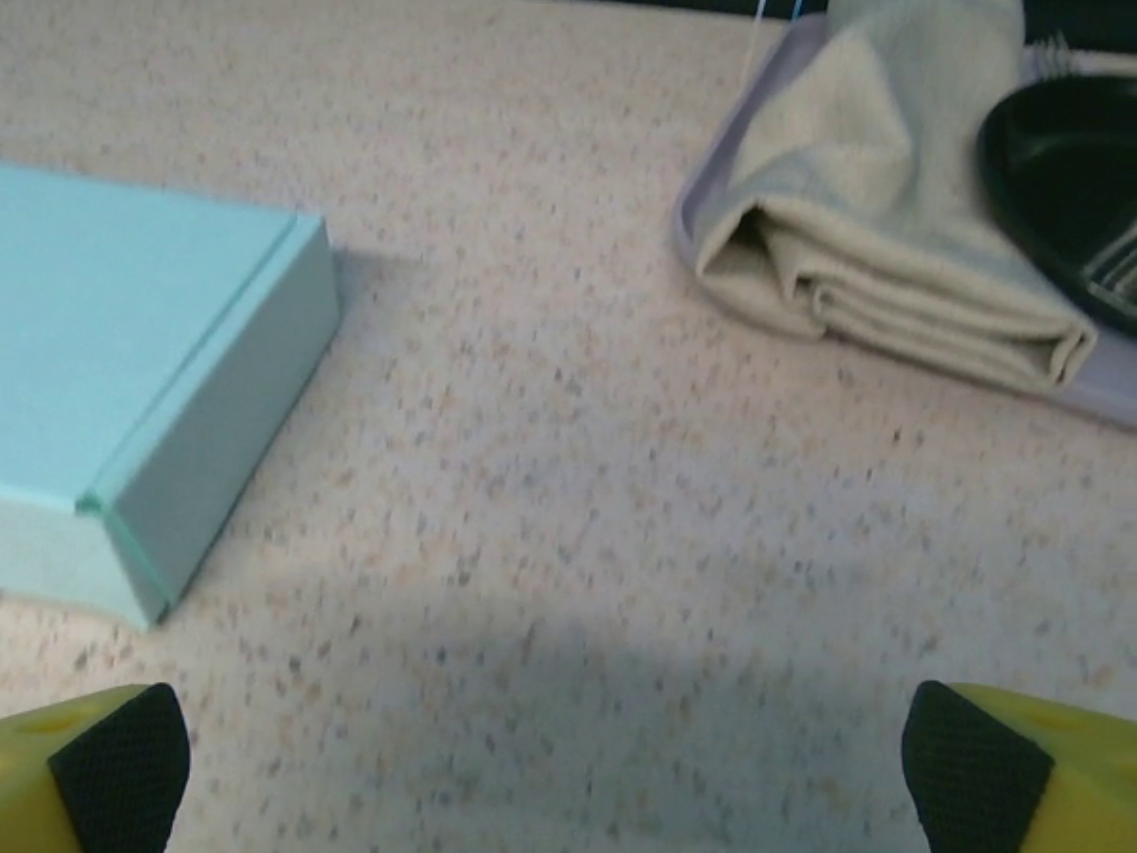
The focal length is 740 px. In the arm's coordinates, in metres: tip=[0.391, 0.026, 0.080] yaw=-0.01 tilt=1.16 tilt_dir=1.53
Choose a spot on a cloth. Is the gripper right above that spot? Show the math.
Cloth: pixel (872, 232)
Going straight down, the gripper lands at: (526, 846)
Offset right in the picture ≈ 0.091 m
Offset up in the picture ≈ 0.136 m
Picture right, in the arm's axes = (cos(yaw), sin(yaw)) = (cos(-0.01), sin(-0.01)) = (1.000, -0.010)
Picture up, in the arm's axes = (-sin(yaw), cos(yaw)) = (0.010, 1.000)
Move = offset right * picture right + offset up * picture up = 0.091 * (1.000, -0.010) + 0.136 * (0.010, 1.000) = (0.092, 0.135) m
Target = tip + move = (0.391, 0.026) + (0.092, 0.135) = (0.483, 0.161) m
Distance to move = sqrt(0.092^2 + 0.135^2) = 0.163 m
Lined up (within 0.02 m)? 0.163 >= 0.02, so no
